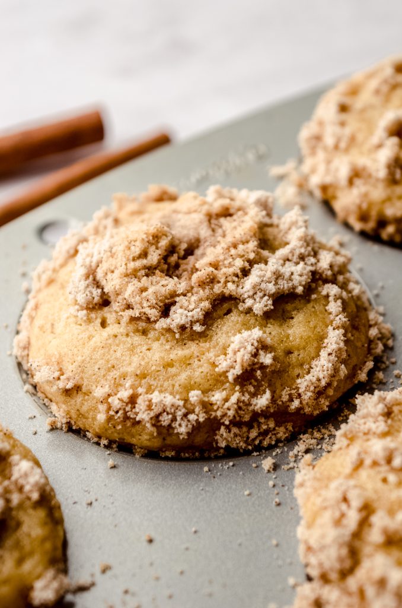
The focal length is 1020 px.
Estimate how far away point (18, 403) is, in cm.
21.7
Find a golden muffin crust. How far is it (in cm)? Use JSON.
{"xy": [194, 323], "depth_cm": 20.7}
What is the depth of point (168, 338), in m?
0.208
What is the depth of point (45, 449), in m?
0.208
